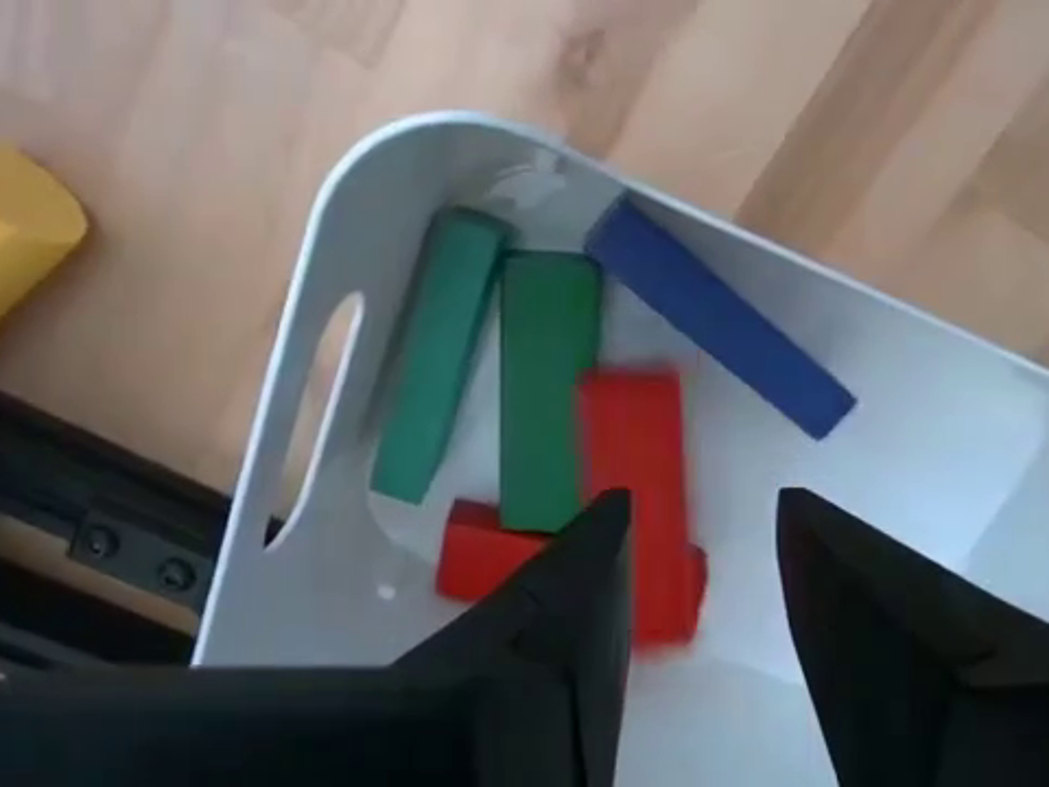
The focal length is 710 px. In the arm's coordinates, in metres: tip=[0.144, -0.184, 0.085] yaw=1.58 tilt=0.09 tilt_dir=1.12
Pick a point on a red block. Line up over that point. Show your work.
Red block: at (632, 436)
Spot straight below the gripper: (643, 343)
Offset right in the picture: about -0.004 m
Offset up in the picture: about -0.018 m
Picture right, in the arm's axes = (cos(yaw), sin(yaw)) = (cos(1.58), sin(1.58)) = (-0.009, 1.000)
Picture up, in the arm's axes = (-sin(yaw), cos(yaw)) = (-1.000, -0.009)
Move = offset right * picture right + offset up * picture up = -0.004 * (-0.009, 1.000) + (-0.018) * (-1.000, -0.009) = (0.018, -0.004) m
Target = tip + move = (0.144, -0.184) + (0.018, -0.004) = (0.162, -0.188) m
Length of the move = sqrt(0.018^2 + (-0.004)^2) = 0.018 m
Lined up already (within 0.02 m)? 0.018 < 0.02, so yes
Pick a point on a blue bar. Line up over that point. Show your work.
Blue bar: at (715, 318)
Spot straight below the gripper: (643, 343)
Offset right in the picture: about 0.014 m
Offset up in the picture: about 0.016 m
Picture right, in the arm's axes = (cos(yaw), sin(yaw)) = (cos(1.58), sin(1.58)) = (-0.009, 1.000)
Picture up, in the arm's axes = (-sin(yaw), cos(yaw)) = (-1.000, -0.009)
Move = offset right * picture right + offset up * picture up = 0.014 * (-0.009, 1.000) + 0.016 * (-1.000, -0.009) = (-0.016, 0.014) m
Target = tip + move = (0.144, -0.184) + (-0.016, 0.014) = (0.128, -0.170) m
Length of the move = sqrt((-0.016)^2 + 0.014^2) = 0.021 m
Lined up already (within 0.02 m)? 0.021 >= 0.02, so no
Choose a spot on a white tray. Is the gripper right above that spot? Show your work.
White tray: at (956, 436)
Spot straight below the gripper: (643, 343)
Offset right in the picture: about 0.093 m
Offset up in the picture: about -0.029 m
Picture right, in the arm's axes = (cos(yaw), sin(yaw)) = (cos(1.58), sin(1.58)) = (-0.009, 1.000)
Picture up, in the arm's axes = (-sin(yaw), cos(yaw)) = (-1.000, -0.009)
Move = offset right * picture right + offset up * picture up = 0.093 * (-0.009, 1.000) + (-0.029) * (-1.000, -0.009) = (0.028, 0.093) m
Target = tip + move = (0.144, -0.184) + (0.028, 0.093) = (0.172, -0.091) m
Length of the move = sqrt(0.028^2 + 0.093^2) = 0.097 m
Lined up (within 0.02 m)? 0.097 >= 0.02, so no
